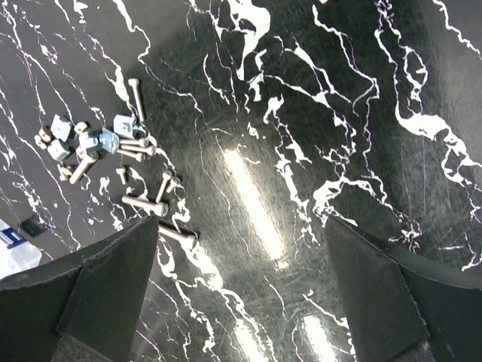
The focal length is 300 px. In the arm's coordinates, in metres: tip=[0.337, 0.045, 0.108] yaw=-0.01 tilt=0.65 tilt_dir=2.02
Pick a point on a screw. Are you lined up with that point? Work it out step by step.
Screw: pixel (160, 207)
Spot straight below the gripper: (280, 173)
Offset right in the picture: about -0.111 m
Offset up in the picture: about -0.038 m
Picture right, in the arm's axes = (cos(yaw), sin(yaw)) = (cos(-0.01), sin(-0.01)) = (1.000, -0.010)
Picture up, in the arm's axes = (-sin(yaw), cos(yaw)) = (0.010, 1.000)
Move = offset right * picture right + offset up * picture up = -0.111 * (1.000, -0.010) + (-0.038) * (0.010, 1.000) = (-0.111, -0.037) m
Goal = tip + move = (0.337, 0.045) + (-0.111, -0.037) = (0.226, 0.008) m
Distance to move = sqrt((-0.111)^2 + (-0.037)^2) = 0.117 m
Lined up (within 0.02 m)? 0.117 >= 0.02, so no
